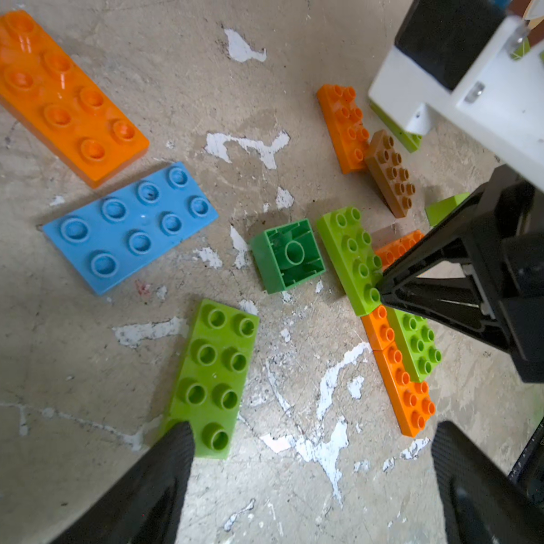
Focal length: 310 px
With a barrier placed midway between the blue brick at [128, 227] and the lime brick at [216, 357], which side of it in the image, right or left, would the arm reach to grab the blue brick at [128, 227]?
Left.

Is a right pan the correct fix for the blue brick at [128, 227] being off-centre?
No.

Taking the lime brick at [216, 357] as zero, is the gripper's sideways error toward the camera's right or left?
Right.

